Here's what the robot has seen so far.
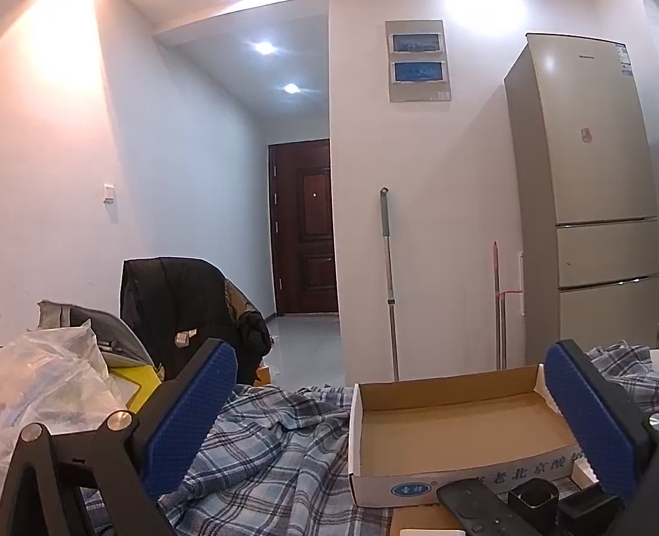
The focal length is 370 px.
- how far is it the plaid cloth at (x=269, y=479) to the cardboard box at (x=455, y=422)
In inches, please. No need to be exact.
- Approximately 9 inches
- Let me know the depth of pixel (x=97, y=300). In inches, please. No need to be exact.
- Approximately 69 inches
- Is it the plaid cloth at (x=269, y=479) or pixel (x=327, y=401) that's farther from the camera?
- Pixel (x=327, y=401)
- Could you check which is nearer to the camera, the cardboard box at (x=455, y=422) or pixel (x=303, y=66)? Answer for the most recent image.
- The cardboard box at (x=455, y=422)
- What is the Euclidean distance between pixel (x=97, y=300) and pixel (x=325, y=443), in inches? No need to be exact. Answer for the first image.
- Approximately 73 inches
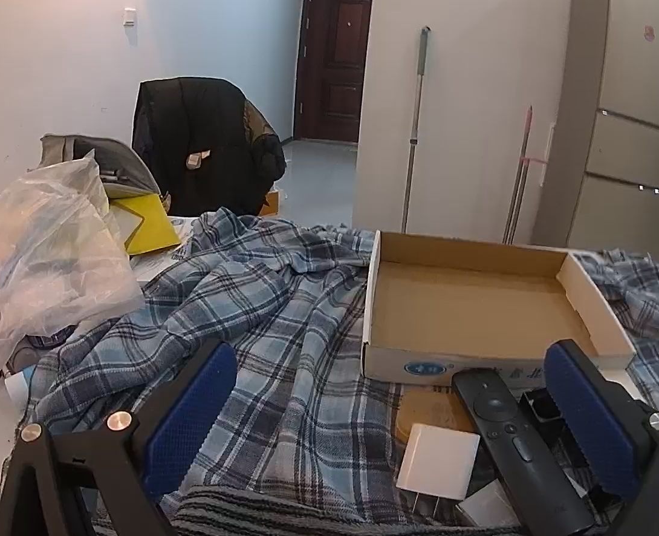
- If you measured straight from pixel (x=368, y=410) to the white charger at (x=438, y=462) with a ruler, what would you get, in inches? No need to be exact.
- Approximately 3 inches
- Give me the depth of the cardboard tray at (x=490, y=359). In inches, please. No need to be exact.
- Approximately 10 inches
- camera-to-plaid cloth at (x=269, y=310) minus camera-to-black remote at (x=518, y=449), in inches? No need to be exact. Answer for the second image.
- Approximately 7 inches
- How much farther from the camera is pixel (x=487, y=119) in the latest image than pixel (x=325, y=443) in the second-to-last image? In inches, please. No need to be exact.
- 45 inches
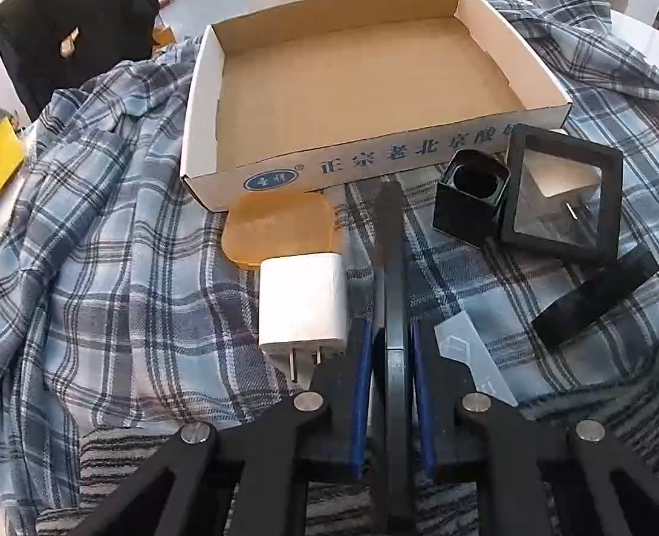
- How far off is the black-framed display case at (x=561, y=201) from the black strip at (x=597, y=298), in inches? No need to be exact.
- Approximately 3 inches
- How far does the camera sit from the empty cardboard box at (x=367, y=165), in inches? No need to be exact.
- Approximately 8 inches
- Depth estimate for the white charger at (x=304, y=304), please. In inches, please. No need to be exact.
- Approximately 7 inches
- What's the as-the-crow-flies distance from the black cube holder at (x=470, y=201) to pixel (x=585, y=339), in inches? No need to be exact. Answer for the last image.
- Approximately 4 inches
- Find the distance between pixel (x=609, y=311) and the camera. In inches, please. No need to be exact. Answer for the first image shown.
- Approximately 47 inches
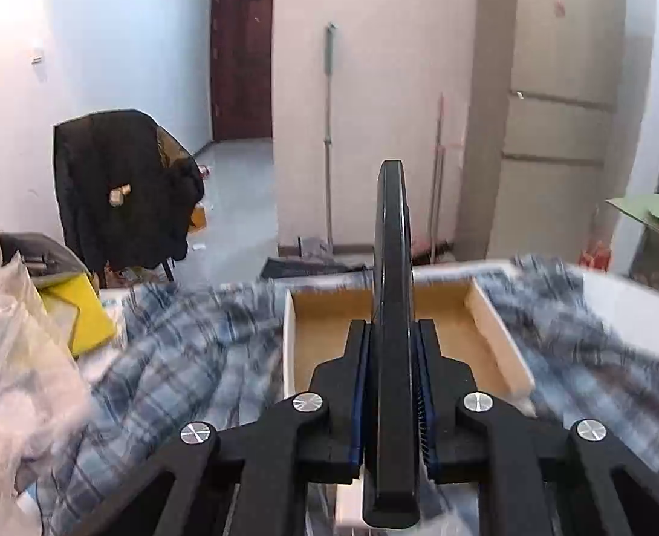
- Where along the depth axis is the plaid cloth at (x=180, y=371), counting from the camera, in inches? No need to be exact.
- Approximately 15 inches
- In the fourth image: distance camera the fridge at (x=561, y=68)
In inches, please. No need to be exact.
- Approximately 41 inches
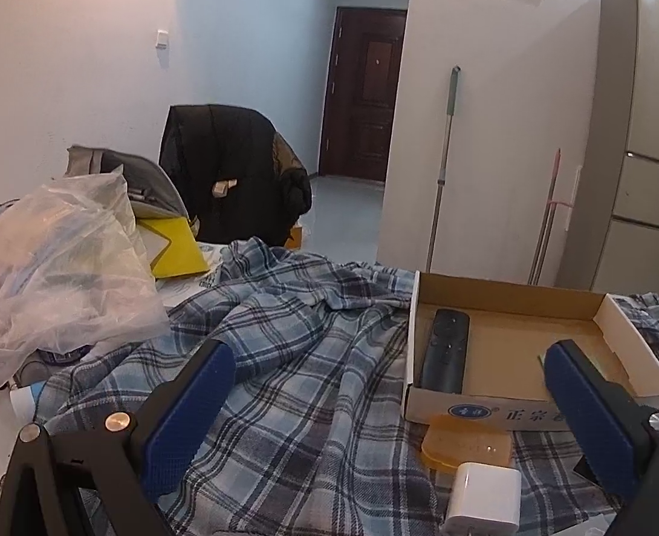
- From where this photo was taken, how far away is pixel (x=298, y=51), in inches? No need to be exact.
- Approximately 127 inches
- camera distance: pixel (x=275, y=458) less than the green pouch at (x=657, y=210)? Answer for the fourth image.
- Yes
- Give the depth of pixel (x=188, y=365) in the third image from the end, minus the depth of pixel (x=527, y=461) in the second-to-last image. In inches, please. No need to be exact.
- 5 inches
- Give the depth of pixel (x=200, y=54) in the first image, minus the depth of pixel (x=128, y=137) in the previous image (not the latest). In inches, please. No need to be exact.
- 52 inches
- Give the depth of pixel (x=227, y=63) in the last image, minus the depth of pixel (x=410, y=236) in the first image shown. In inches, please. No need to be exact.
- 18 inches
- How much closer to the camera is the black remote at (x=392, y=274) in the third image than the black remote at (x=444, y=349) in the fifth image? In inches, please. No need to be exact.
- 7 inches
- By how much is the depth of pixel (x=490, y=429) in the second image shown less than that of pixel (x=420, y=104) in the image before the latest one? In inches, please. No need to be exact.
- 55 inches
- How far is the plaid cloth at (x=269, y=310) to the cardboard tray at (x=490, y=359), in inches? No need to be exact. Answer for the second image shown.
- Approximately 8 inches
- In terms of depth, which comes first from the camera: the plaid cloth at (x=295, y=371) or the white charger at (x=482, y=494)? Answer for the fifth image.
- The white charger
